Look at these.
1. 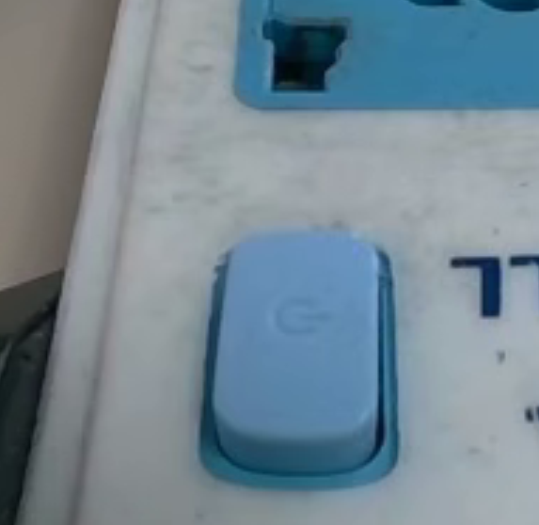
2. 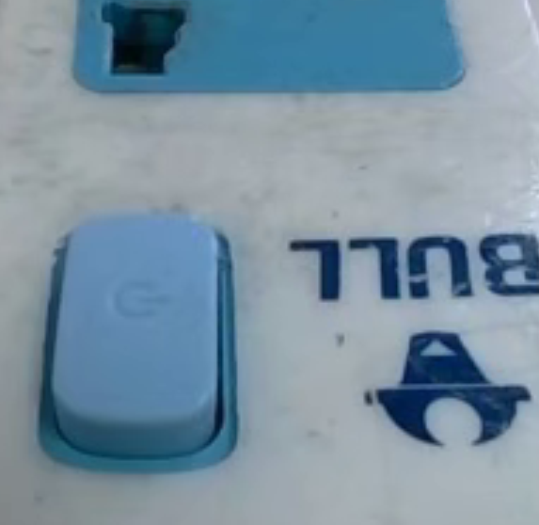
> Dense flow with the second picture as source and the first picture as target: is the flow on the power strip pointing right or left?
Right.
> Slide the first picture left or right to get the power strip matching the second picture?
Left.
